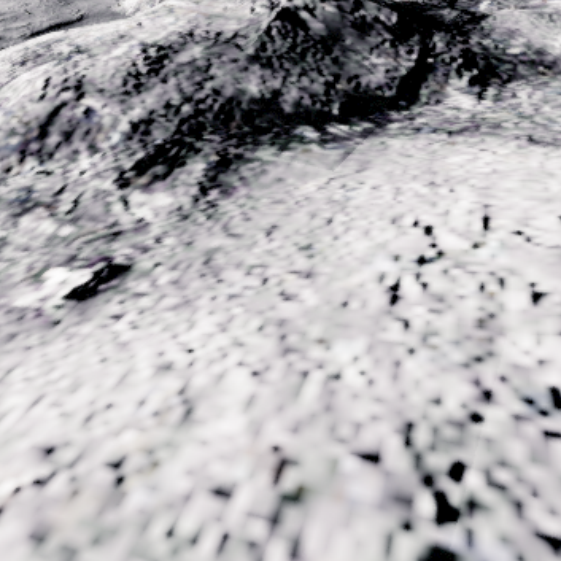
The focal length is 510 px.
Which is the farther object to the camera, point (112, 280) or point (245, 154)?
point (245, 154)

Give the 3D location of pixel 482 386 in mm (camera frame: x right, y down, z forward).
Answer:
(274, 144, 681)

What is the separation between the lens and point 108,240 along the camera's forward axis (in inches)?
50.1

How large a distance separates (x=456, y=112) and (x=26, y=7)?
5.97m

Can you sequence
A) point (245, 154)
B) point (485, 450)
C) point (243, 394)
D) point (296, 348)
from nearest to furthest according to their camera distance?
point (485, 450)
point (243, 394)
point (296, 348)
point (245, 154)

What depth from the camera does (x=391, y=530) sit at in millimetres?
545

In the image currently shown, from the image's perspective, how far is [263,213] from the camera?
126 centimetres

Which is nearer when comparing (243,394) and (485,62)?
(243,394)

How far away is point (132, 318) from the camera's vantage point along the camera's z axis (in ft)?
3.15

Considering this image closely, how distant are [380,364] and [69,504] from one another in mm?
441

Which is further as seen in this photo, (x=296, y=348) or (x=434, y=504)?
(x=296, y=348)

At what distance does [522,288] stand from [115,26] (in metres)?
2.04

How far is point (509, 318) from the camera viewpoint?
78 cm

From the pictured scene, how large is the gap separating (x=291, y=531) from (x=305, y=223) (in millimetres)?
740

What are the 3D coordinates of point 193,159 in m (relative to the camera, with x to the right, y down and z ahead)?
(-0.26, -0.36, 1.53)

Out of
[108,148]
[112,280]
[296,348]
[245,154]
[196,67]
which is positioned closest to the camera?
[296,348]

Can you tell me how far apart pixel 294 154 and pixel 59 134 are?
31.0 inches

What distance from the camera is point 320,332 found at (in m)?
0.83

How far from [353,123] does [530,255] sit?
3.09ft

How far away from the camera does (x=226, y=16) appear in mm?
2168

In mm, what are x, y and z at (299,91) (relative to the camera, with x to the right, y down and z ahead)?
(71, -682, 1819)

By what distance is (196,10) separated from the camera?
2.23 m

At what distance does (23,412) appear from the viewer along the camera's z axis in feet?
2.57
